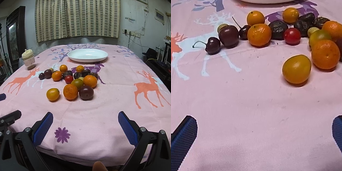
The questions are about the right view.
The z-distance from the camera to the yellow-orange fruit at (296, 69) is 21 cm.
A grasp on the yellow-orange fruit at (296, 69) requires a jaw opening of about 4 cm.
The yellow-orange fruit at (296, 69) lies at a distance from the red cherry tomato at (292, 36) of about 9 cm.
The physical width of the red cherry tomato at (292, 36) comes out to 3 cm.
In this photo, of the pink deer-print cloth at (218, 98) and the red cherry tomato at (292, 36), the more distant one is the red cherry tomato.
